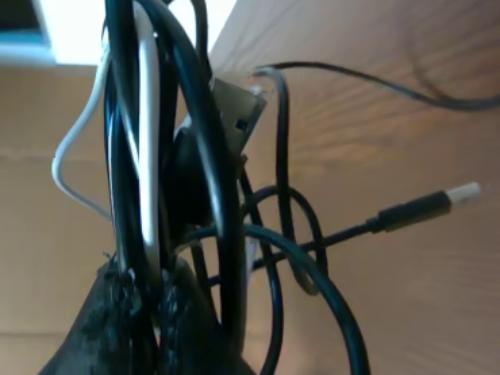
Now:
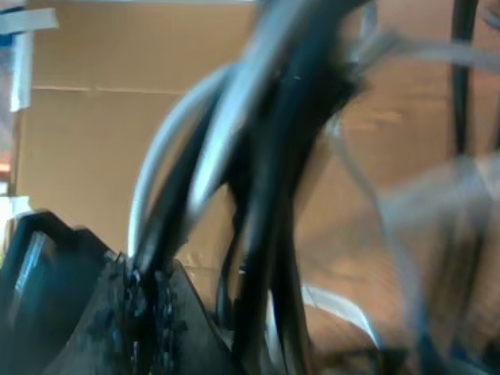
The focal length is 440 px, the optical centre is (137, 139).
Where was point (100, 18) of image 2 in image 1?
[25, 83]
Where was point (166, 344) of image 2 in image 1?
on the gripper
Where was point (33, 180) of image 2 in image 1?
out of view
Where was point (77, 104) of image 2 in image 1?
[0, 168]
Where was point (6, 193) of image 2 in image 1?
out of view
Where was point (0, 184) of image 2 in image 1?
out of view
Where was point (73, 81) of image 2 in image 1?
out of view
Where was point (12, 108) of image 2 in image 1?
out of view
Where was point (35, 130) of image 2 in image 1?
out of view
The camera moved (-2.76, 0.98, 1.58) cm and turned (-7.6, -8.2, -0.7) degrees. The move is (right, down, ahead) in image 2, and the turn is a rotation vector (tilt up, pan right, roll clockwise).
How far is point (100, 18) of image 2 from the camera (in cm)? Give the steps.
In image 1: (25, 83)
Lens distortion: small
With the camera's turn undone = (25, 83) rotated by (7.6, 8.2, 0.7) degrees = (89, 23)
Disparity in x = 89 - 100 = -11 px
Pixels from centre = 89 - 137 = -48 px
Depth = (focal length × move right - pixels from centre × move ahead) / disparity = (440 × (-2.76) - (-48) × 1.58) / (-11) = (-1214.4 - (-75.84)) / (-11) = -1138.56 / (-11) = 103.5 cm
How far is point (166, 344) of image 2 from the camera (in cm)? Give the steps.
In image 1: it moves with the camera, so can't triangulate
Depth ≈ 6.4 cm
